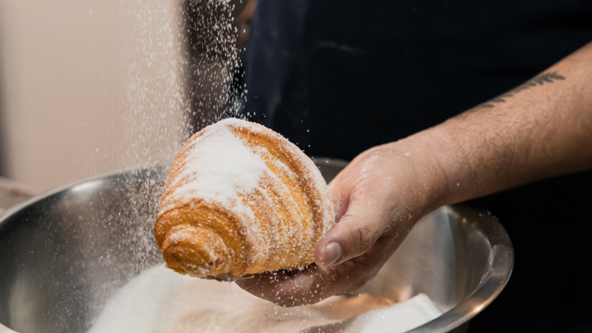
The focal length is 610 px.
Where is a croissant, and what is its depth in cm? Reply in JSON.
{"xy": [241, 203], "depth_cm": 35.2}
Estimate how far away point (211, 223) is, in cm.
34.6
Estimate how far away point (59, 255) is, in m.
0.474
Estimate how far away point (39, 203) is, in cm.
47.5
